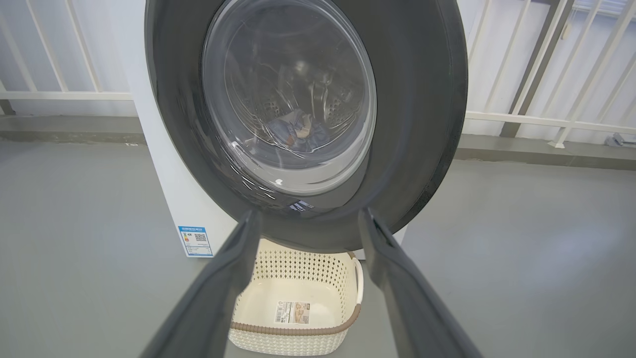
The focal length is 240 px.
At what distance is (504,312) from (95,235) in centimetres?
111.1

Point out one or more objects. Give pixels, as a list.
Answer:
- door glass (298,132)
- basket (292,328)

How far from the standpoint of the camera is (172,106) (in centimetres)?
38.4

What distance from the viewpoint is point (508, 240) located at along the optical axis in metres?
0.750

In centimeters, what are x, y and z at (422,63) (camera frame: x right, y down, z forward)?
(9.8, -10.1, 22.0)

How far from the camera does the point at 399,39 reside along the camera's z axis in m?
0.222

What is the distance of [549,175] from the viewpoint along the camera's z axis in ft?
3.790

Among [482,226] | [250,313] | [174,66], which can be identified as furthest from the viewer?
[482,226]

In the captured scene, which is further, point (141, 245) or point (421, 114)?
point (141, 245)

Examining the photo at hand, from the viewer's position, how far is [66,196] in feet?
2.751

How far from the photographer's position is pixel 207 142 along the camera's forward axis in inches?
16.94

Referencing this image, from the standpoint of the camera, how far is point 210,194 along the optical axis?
0.458 metres

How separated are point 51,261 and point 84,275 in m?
0.129

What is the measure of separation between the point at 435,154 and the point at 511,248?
2.357ft

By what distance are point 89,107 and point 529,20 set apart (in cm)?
221.3

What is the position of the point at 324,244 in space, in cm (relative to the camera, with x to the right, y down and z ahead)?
(1.2, 11.0, 37.1)

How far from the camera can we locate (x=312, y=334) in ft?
1.197

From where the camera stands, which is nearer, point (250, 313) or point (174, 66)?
point (174, 66)
